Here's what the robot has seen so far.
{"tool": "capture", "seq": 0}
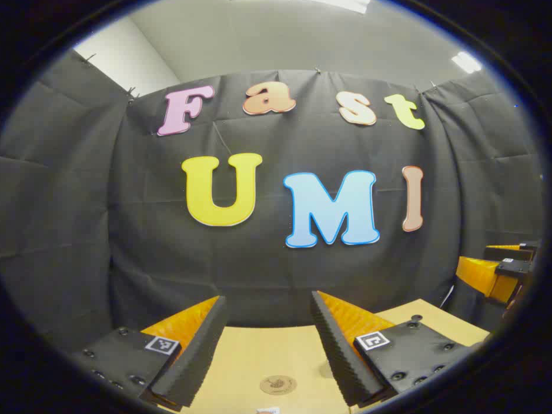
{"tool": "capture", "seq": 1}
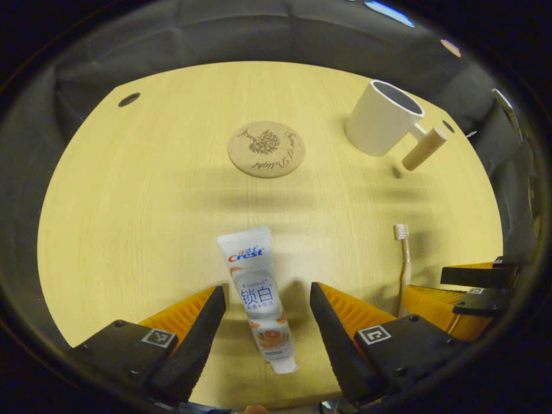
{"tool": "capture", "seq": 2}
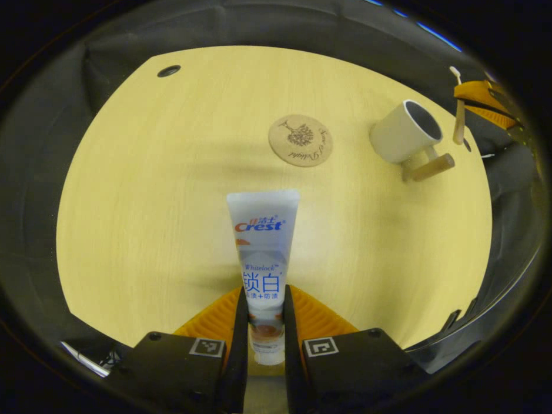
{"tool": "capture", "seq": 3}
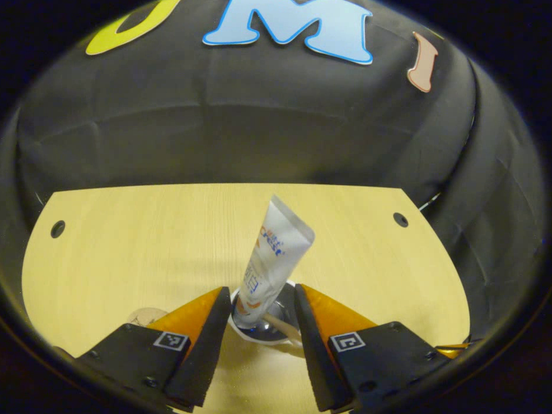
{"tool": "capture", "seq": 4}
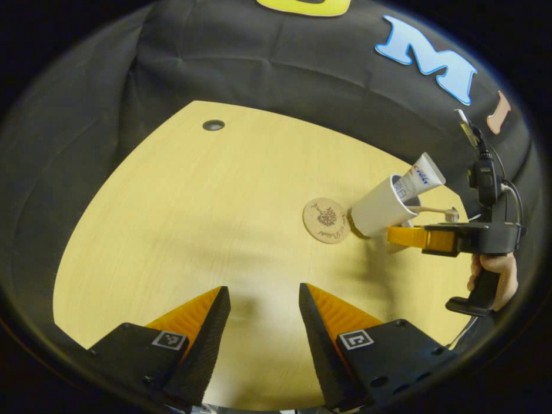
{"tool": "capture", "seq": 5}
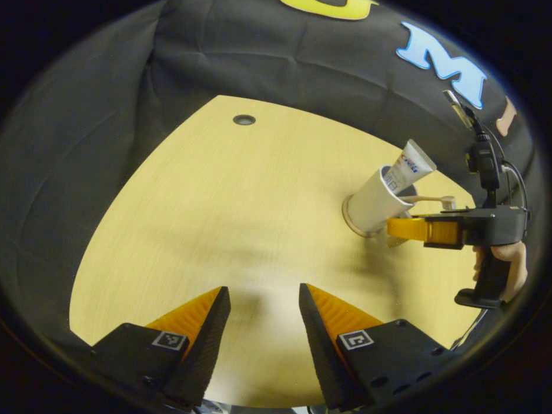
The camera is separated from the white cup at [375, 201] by 26 cm.
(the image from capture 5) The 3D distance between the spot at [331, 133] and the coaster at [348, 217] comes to 29 cm.
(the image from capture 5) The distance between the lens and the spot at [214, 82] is 49 cm.
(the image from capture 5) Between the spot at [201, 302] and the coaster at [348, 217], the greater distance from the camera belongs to the coaster at [348, 217].
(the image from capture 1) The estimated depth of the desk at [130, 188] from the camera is 17 cm.
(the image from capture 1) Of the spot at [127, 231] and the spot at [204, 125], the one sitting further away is the spot at [204, 125].
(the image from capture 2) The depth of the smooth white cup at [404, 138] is 22 cm.
